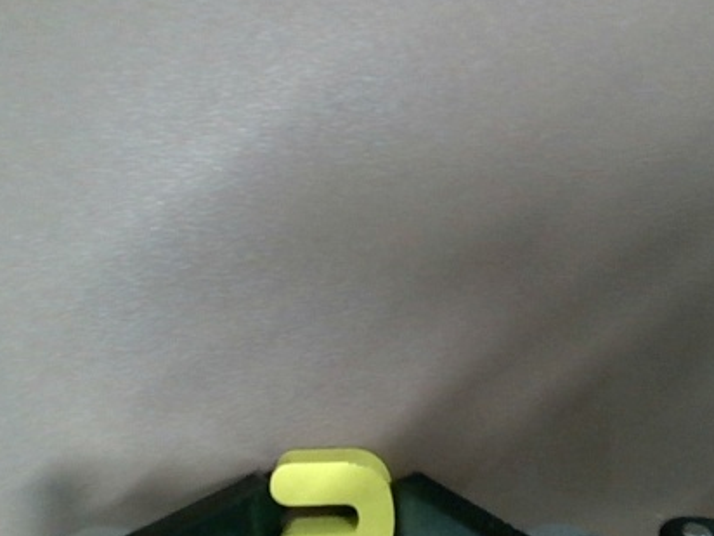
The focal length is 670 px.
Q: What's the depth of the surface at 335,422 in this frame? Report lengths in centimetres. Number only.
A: 14.0
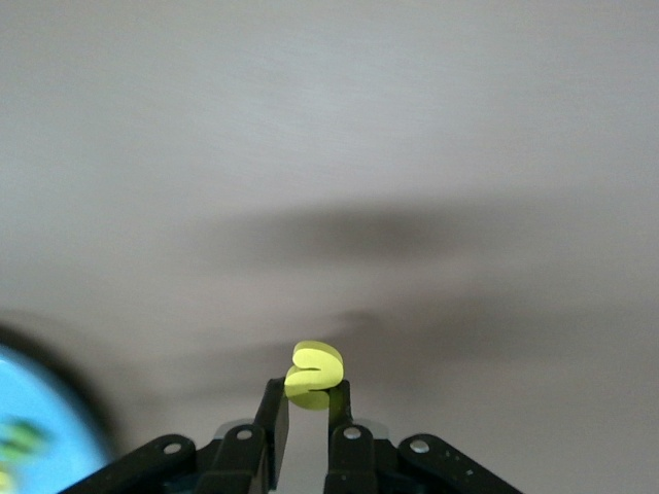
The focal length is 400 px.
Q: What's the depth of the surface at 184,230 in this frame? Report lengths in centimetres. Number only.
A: 21.0
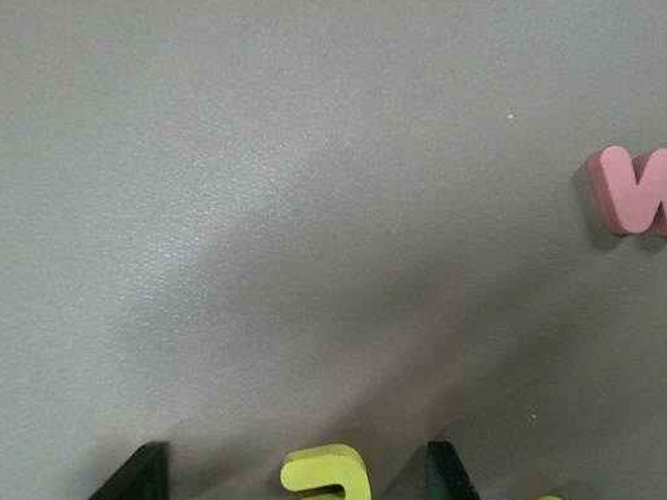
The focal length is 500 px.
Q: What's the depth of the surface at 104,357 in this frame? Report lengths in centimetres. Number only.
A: 14.1
